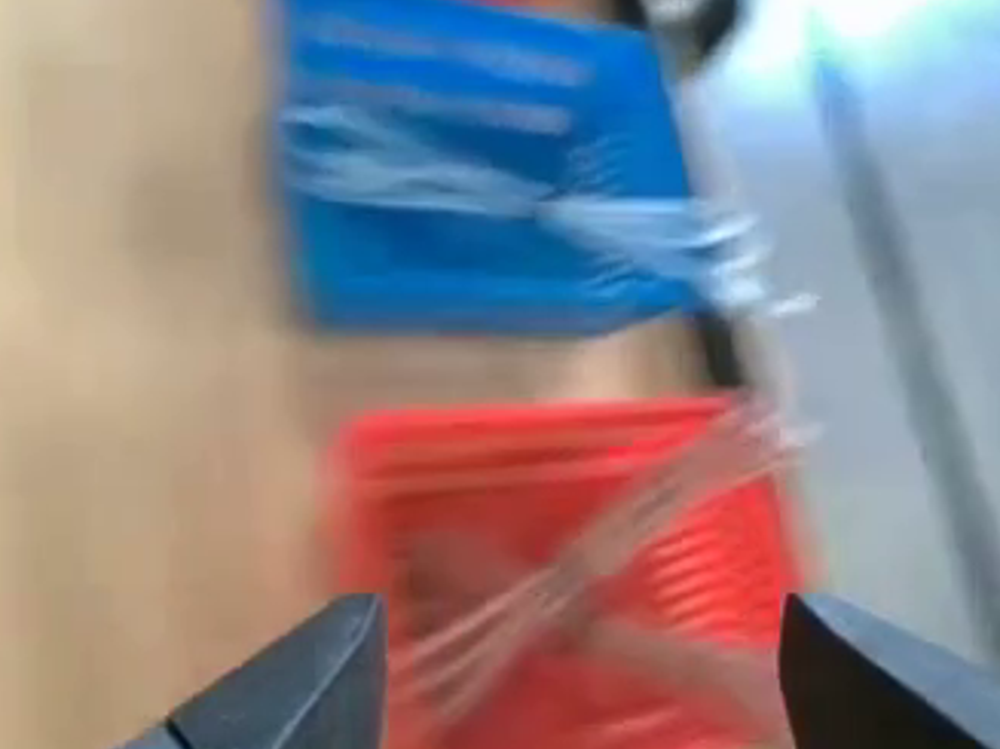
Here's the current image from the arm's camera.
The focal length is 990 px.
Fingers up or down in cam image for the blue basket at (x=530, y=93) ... up
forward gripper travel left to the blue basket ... 12.2in
